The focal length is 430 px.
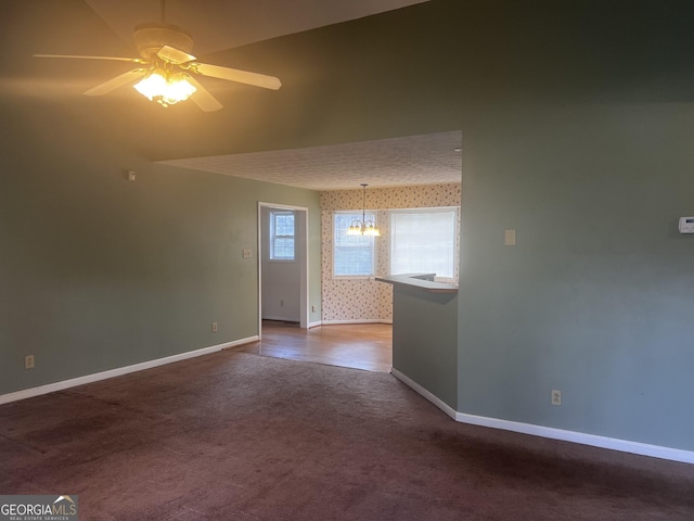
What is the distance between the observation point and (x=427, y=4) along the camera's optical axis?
3.42 metres

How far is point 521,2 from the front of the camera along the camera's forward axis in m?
3.14

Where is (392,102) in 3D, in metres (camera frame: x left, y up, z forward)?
(-0.37, 1.30, 3.56)

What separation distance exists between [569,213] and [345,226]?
5172mm

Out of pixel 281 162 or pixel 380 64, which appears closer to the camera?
pixel 380 64

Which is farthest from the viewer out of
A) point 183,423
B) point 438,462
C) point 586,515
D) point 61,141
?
point 61,141

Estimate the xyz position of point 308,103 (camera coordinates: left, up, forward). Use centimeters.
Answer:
(35, 142, 393)

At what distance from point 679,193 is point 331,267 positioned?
568 cm

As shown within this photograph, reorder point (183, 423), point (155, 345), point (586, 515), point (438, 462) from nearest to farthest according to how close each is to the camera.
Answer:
point (586, 515) → point (438, 462) → point (183, 423) → point (155, 345)

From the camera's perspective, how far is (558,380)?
3148 millimetres

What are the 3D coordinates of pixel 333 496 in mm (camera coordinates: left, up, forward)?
(77, -1332, 2447)

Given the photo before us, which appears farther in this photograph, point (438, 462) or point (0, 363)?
point (0, 363)

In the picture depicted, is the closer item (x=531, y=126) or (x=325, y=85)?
(x=531, y=126)

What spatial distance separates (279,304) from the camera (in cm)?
827

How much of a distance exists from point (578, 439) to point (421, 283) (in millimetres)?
1716

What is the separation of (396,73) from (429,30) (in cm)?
40

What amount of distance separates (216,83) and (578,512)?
4.43 m

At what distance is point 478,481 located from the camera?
2.61 meters

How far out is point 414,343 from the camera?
14.1 feet

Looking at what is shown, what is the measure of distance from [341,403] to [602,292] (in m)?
2.28

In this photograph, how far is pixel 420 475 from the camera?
267cm

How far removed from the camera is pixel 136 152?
188 inches

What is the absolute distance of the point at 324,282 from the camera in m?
7.92
